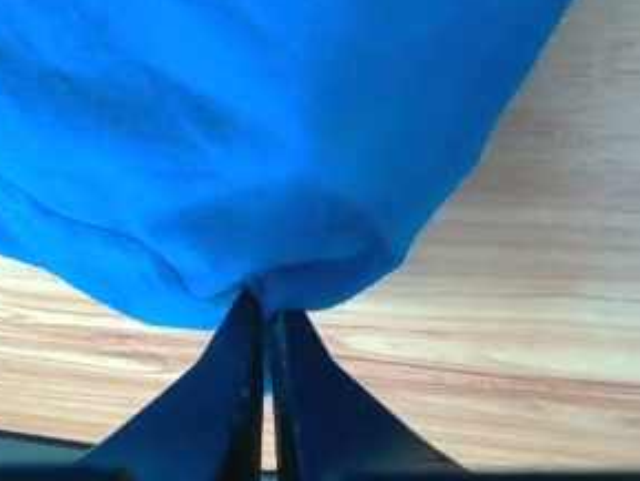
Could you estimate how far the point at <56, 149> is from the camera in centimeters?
12.9
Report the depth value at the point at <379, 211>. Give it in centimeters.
12.8
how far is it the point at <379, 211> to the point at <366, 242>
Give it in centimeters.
0.7
